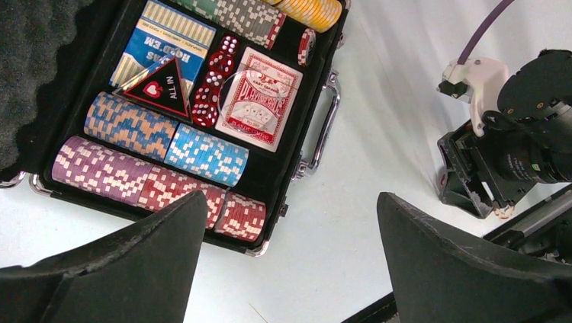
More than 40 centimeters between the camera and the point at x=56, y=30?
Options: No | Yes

No

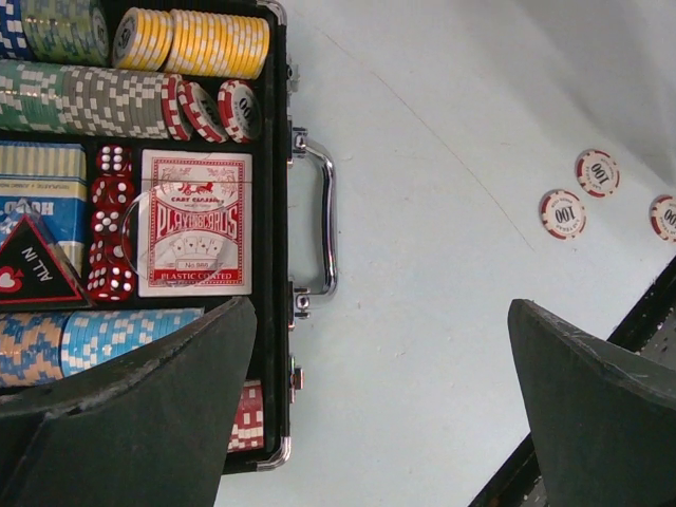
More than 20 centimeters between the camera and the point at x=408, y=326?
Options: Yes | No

Yes

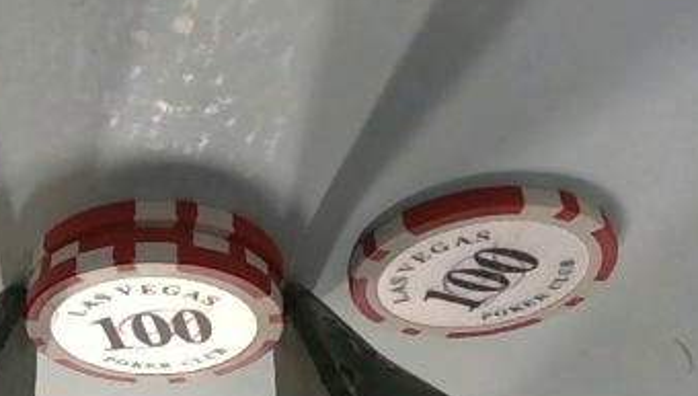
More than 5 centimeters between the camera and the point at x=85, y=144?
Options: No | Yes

Yes

